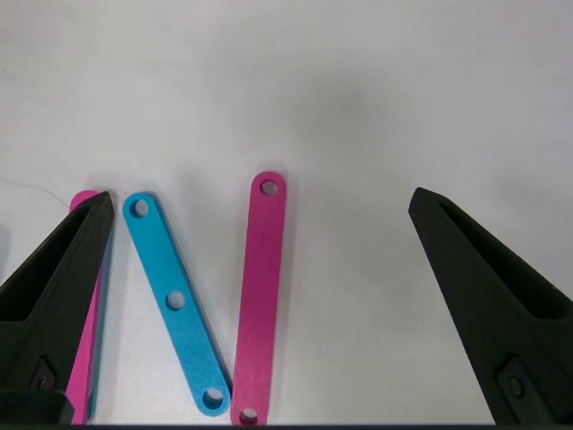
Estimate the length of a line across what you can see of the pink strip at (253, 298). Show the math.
True size ≈ 1.7 cm
Endpoints: (241, 297), (277, 300)
Size in the image = √((277 − 241)² + (300 − 297)²) = 36 px
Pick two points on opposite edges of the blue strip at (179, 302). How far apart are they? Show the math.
True size ≈ 1.8 cm
Endpoints: (161, 310), (195, 297)
Size in the image = √((195 − 161)² + (310 − 297)²) = 36 px
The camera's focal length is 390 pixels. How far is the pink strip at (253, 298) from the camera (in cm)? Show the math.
Depth = focal length × true size / size in the image = 390 × 1.7 / 36 = 18.4 cm
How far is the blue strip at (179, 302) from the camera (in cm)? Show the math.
Depth = focal length × true size / size in the image = 390 × 1.8 / 36 = 19.5 cm
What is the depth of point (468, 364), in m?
0.181
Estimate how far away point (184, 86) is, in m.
0.211
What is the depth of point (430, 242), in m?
0.111
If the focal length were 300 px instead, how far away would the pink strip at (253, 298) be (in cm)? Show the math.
Depth = focal length × true size / size in the image = 300 × 1.7 / 36 = 14.2 cm
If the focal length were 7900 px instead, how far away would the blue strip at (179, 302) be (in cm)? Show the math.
Depth = focal length × true size / size in the image = 7900 × 1.8 / 36 = 395.0 cm
